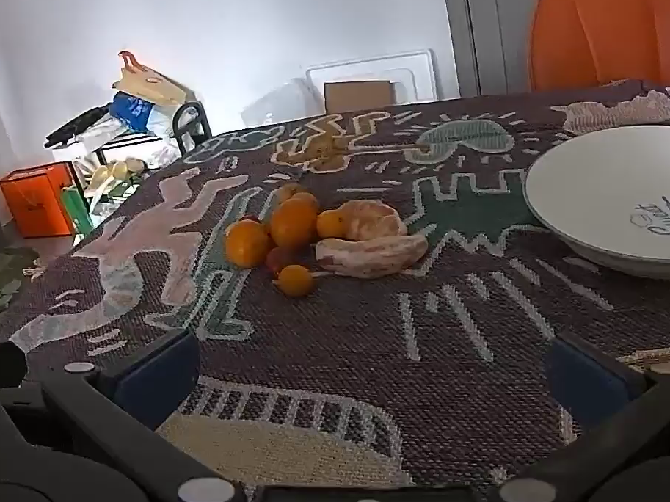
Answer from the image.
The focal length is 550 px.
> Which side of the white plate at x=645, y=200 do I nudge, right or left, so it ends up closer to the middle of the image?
Right.
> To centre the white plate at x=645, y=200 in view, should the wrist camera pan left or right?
Right.
